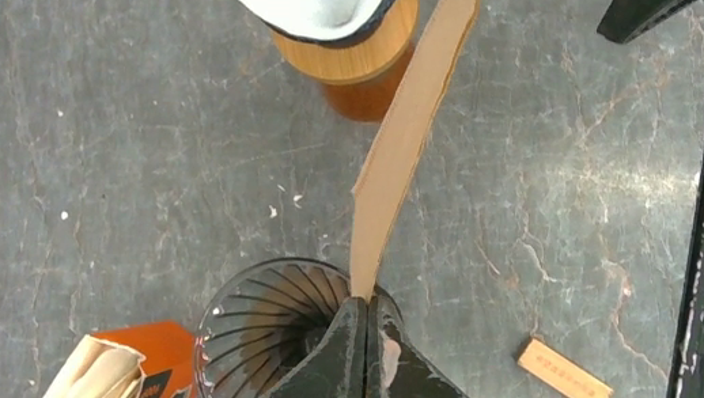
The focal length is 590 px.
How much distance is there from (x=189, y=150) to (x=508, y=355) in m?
0.337

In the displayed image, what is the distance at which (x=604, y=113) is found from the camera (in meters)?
0.491

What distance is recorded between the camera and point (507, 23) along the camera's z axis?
515 mm

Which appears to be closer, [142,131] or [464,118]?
[464,118]

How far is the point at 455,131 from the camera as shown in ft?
1.674

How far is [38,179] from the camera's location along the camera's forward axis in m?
0.571

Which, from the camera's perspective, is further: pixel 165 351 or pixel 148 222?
pixel 148 222

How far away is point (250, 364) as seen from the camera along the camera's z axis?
34.3 cm

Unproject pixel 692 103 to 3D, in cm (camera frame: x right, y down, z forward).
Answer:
(28.3, -7.9, 48.0)

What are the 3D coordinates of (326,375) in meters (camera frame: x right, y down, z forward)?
(-0.004, 0.029, 0.094)

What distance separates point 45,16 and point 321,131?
0.302 metres

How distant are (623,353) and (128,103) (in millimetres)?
492

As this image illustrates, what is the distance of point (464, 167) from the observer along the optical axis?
0.505m

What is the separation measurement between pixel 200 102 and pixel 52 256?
201mm

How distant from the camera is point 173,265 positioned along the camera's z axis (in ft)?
1.760

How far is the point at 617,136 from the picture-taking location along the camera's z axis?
487mm

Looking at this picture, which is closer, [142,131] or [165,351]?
[165,351]
